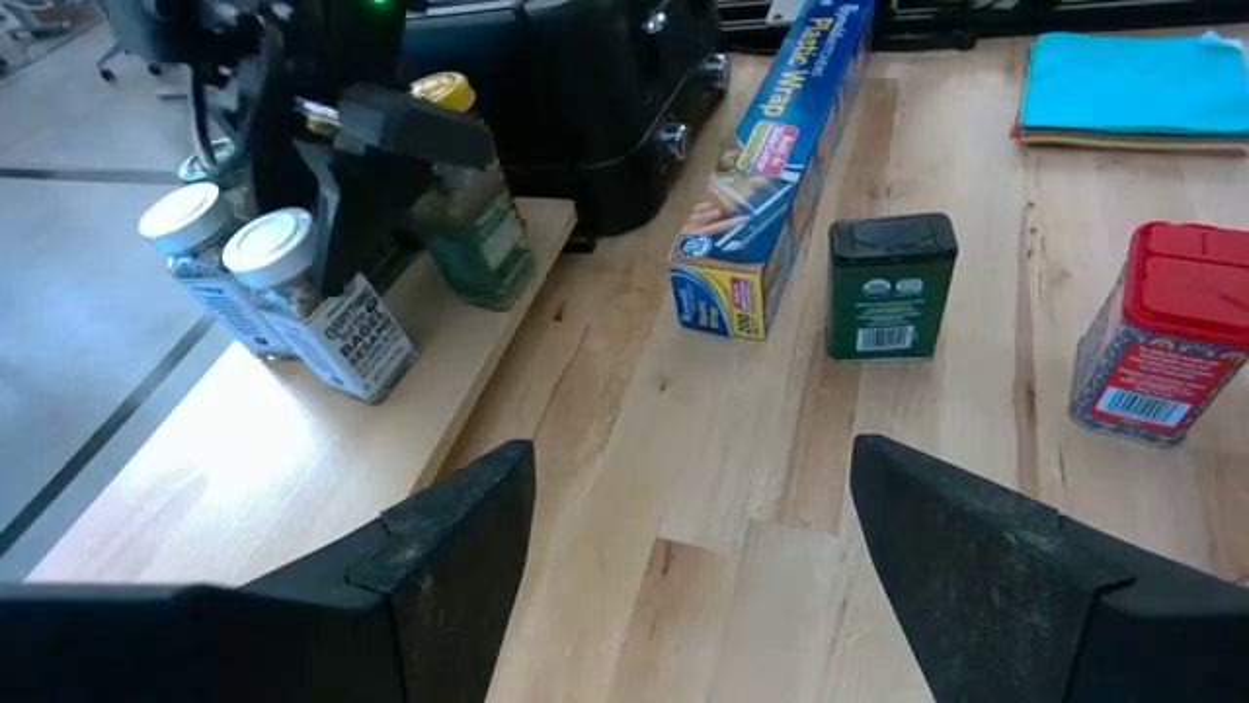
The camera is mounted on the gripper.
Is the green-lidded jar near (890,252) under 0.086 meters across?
Yep.

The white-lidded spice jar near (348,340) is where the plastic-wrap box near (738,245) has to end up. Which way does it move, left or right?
Left.

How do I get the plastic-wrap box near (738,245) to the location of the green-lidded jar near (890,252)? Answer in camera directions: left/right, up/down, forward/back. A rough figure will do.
Right 0.06 meters, down 0.01 meters, back 0.06 meters.

